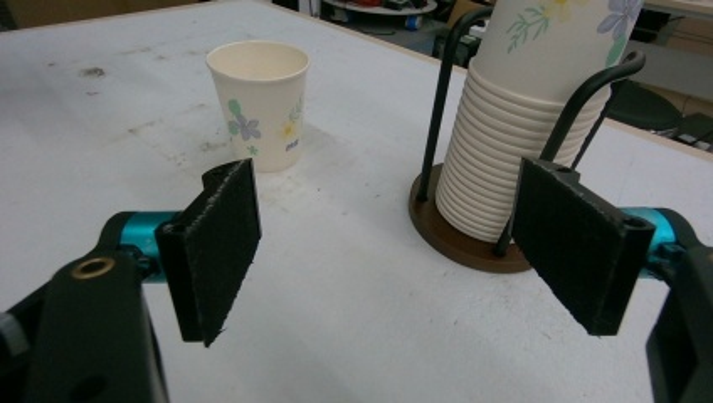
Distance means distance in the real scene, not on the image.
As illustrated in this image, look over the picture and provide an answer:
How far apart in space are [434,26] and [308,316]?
330.9 cm

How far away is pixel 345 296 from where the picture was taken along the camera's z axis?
0.207 meters

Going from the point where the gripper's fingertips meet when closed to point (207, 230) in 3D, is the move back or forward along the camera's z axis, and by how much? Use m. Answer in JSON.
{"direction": "back", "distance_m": 0.038}

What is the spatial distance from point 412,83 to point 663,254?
1.319 feet

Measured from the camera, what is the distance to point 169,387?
164mm

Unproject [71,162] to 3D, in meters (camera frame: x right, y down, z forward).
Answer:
(-0.219, -0.030, 0.279)

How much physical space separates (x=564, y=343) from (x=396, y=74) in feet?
1.171

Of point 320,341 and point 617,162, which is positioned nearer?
point 320,341

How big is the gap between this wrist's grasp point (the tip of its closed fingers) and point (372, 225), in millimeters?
140

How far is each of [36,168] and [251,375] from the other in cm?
23.9

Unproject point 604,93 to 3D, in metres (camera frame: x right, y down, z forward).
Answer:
(0.121, -0.053, 0.177)

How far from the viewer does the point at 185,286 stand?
70 mm

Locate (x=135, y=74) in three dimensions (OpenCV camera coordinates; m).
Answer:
(-0.244, -0.140, 0.402)

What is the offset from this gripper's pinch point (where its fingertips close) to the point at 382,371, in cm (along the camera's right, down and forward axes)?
(0.4, 7.6, 6.4)

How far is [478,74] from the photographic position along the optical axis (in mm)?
193

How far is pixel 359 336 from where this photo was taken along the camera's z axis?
190 millimetres

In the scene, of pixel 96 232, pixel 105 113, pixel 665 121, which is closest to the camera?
pixel 96 232

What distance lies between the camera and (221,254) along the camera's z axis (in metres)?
0.081

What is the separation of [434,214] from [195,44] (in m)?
0.419

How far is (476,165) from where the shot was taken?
0.210 meters

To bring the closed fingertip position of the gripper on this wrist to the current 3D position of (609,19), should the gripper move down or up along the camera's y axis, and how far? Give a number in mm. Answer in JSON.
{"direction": "up", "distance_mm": 81}

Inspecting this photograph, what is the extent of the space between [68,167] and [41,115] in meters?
0.098

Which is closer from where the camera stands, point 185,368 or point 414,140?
point 185,368

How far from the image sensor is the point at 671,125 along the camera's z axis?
0.930 m

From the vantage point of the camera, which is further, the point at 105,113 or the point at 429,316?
the point at 105,113

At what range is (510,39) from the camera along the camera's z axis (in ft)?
0.563

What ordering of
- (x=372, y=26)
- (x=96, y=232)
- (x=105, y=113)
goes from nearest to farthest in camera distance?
(x=96, y=232), (x=105, y=113), (x=372, y=26)
